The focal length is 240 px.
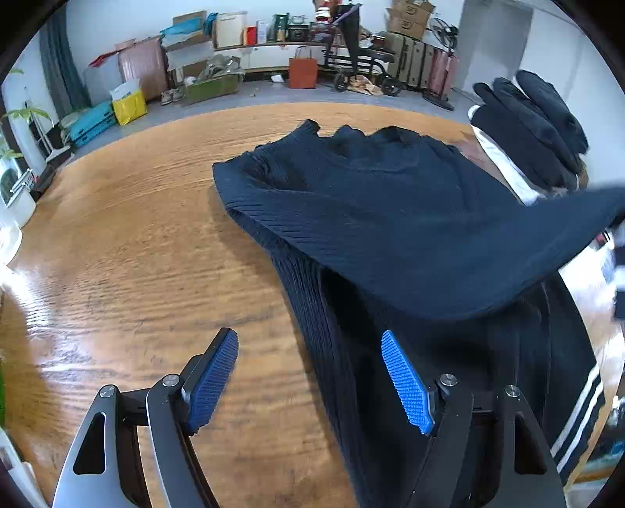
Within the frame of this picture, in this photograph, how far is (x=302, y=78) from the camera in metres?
1.434

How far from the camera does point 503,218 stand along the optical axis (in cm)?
20.1

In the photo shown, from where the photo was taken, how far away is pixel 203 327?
13.8 cm

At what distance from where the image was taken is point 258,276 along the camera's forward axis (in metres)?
0.160

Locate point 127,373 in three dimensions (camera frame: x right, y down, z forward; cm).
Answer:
(-12.1, 7.0, 11.4)

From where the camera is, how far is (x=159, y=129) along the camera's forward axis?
0.964 ft

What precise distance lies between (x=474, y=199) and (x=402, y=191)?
0.096m

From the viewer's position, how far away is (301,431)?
11.0cm

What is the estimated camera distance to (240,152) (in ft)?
0.798

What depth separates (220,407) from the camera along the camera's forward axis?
0.372 ft

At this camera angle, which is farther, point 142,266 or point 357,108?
point 357,108

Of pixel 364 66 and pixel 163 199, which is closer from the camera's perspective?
pixel 163 199

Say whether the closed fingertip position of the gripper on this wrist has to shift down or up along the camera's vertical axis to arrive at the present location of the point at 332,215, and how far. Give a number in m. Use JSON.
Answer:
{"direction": "up", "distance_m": 0.072}

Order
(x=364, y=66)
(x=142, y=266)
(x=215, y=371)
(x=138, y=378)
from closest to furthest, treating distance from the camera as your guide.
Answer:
(x=215, y=371), (x=138, y=378), (x=142, y=266), (x=364, y=66)

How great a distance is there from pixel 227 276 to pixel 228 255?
0.057 feet

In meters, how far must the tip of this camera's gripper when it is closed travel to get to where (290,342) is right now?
0.016

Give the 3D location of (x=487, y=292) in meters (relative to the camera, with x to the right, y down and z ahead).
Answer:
(0.145, 0.020, 0.156)

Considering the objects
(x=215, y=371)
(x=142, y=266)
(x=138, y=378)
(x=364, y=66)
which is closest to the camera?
(x=215, y=371)

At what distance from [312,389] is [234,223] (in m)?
0.136

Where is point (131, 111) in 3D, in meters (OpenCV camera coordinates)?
(-1.453, -1.271, 1.228)

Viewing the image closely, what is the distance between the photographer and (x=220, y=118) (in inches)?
11.97

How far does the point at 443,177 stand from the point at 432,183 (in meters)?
0.027

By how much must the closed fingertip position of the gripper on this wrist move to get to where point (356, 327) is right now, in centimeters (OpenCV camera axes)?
(3.0, 0.2, 1.4)

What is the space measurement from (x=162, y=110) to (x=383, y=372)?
7.097 feet

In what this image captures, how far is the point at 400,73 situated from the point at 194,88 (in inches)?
74.78

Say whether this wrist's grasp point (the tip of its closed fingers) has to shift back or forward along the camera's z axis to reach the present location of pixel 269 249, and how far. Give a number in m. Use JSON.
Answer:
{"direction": "forward", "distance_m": 0.035}
